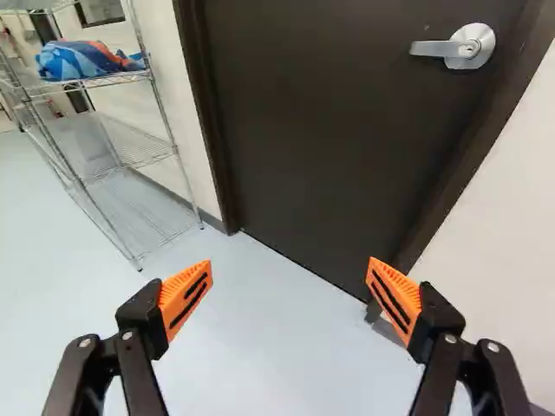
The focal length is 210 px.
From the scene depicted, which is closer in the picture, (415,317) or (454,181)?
(415,317)

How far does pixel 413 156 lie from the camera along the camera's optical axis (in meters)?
0.549

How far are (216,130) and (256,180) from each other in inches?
11.20

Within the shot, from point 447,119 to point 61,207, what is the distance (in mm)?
2340

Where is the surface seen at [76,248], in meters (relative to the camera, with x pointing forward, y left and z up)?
(1.240, 1.258, -0.193)

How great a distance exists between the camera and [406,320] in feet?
0.406

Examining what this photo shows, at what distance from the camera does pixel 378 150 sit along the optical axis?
0.593 m

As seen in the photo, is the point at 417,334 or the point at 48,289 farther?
the point at 48,289

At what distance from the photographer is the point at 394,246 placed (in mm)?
743

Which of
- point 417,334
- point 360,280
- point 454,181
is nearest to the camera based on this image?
point 417,334

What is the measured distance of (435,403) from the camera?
0.077 metres

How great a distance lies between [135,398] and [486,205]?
63.1 cm

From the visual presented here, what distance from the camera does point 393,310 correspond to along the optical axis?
139mm

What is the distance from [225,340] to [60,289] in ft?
3.038

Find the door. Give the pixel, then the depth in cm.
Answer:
(322,130), 66.1 cm

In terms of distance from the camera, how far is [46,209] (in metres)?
1.527

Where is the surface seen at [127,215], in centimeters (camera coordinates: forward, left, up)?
(145.0, 109.5, 0.8)

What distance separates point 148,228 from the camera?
135.4 cm

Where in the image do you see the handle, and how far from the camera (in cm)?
(460, 47), 37.0 cm
